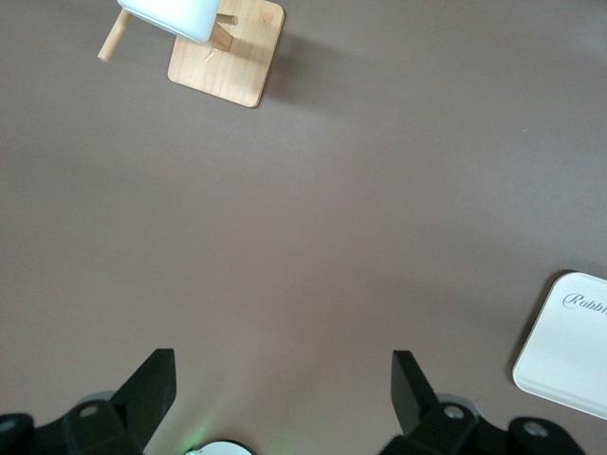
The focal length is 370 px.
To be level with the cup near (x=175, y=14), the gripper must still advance 18.2 cm.
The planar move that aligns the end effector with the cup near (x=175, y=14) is 10.7 cm to the left and 24.1 cm up.
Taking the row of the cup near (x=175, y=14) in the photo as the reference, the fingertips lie below it.
